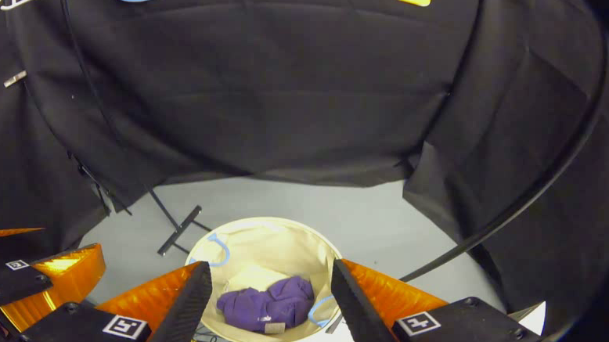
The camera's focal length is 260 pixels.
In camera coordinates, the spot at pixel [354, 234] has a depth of 106 cm.
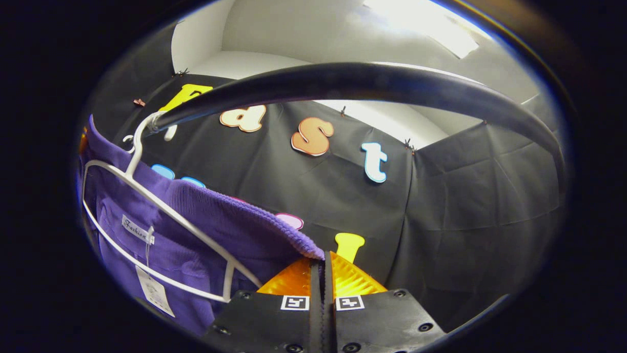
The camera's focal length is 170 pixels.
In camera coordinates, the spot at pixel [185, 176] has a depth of 52 cm.
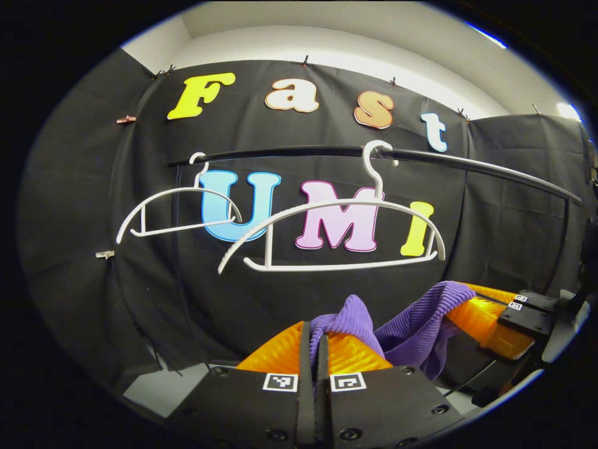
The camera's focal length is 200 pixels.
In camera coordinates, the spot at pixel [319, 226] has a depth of 76 cm.
